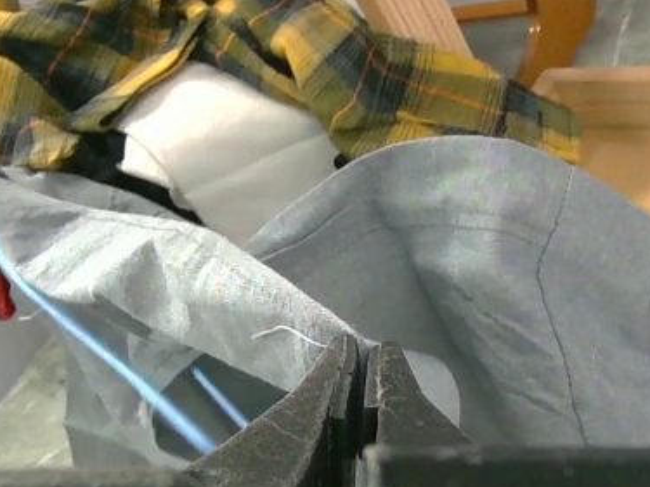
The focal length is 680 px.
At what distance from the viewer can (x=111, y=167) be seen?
439mm

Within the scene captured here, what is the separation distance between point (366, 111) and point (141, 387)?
0.771ft

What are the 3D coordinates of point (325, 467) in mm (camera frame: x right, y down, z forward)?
(0, 28, 84)

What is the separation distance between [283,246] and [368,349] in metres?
0.073

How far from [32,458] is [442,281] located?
0.595m

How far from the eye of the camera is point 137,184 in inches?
17.48

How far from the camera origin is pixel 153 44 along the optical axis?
0.518 meters

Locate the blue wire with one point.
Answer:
(120, 366)

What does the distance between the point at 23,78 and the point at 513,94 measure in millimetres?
315

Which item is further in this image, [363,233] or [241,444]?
[363,233]

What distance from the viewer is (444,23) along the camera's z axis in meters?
0.387

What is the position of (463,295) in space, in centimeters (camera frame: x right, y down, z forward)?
(4.4, 1.7, 21.3)

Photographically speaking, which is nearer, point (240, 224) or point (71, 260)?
point (71, 260)

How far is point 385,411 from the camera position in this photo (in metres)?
0.099

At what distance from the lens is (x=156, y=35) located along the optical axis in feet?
1.709

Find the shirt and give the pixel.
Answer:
[555,276]

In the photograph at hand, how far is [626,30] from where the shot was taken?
1.850ft

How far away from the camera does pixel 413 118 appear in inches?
15.15

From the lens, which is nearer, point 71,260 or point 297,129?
point 71,260
